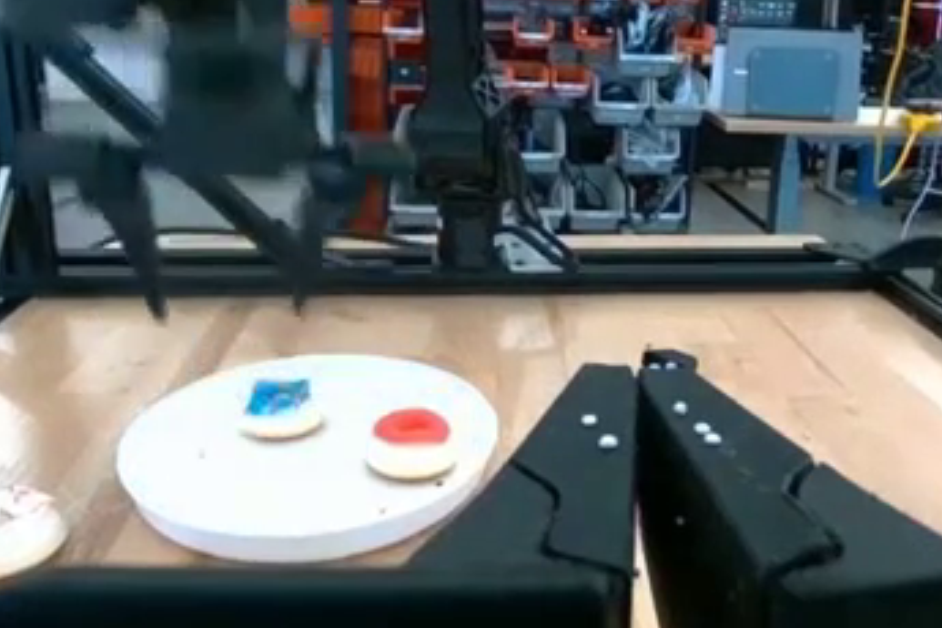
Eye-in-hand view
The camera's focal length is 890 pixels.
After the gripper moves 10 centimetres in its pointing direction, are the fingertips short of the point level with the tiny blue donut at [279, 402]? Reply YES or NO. YES
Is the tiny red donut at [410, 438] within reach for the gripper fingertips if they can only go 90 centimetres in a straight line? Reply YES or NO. YES
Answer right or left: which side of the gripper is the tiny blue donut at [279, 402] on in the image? left
